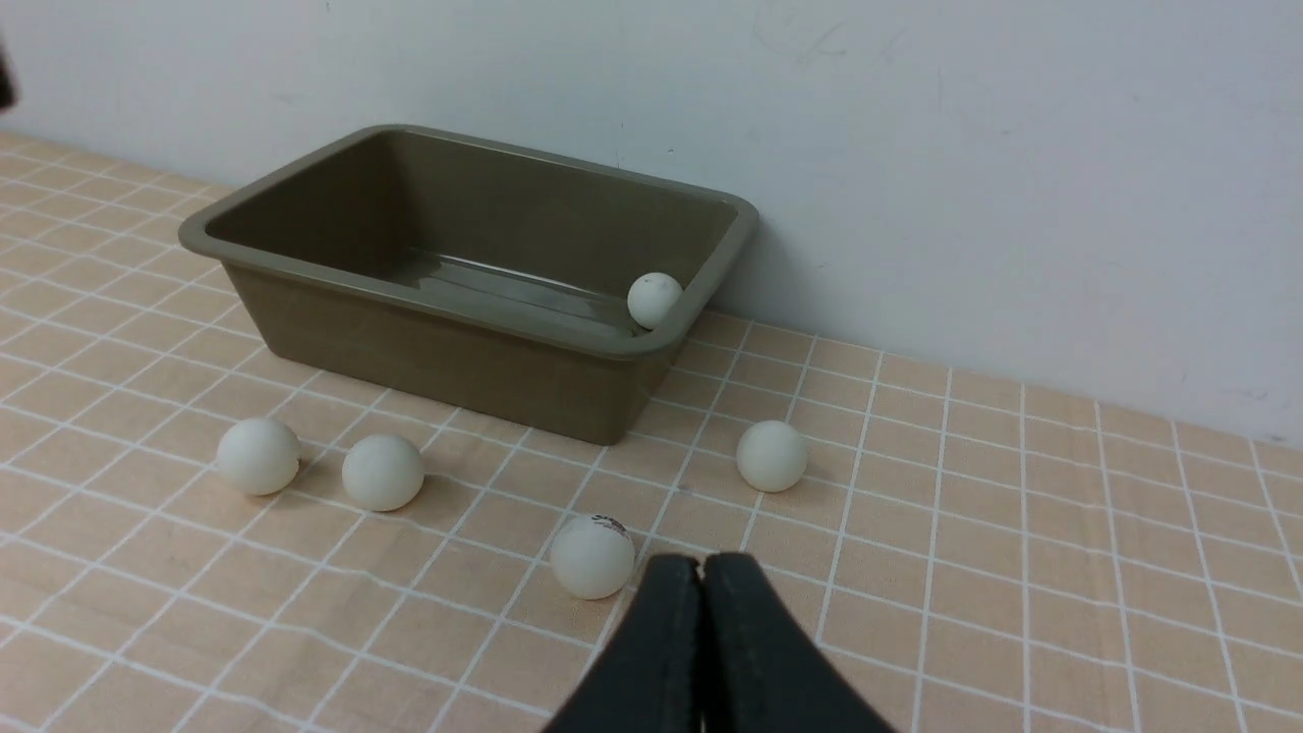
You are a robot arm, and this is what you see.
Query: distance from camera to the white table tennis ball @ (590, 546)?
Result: about 42.7 cm
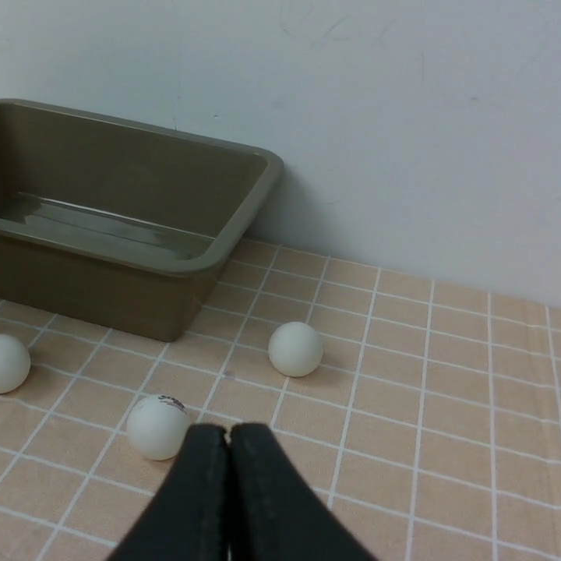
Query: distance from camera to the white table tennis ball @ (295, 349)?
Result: about 50.5 cm
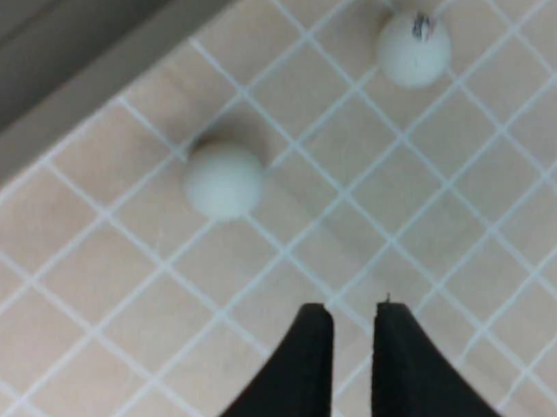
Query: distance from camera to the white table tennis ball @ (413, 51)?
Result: about 30.9 cm
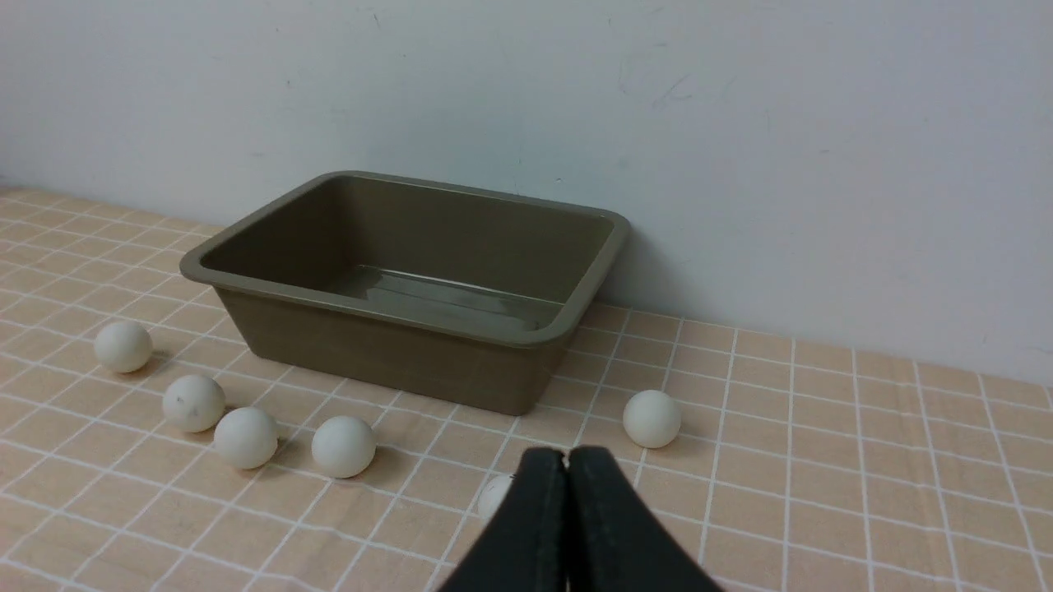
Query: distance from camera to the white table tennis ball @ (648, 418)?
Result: about 50.9 cm
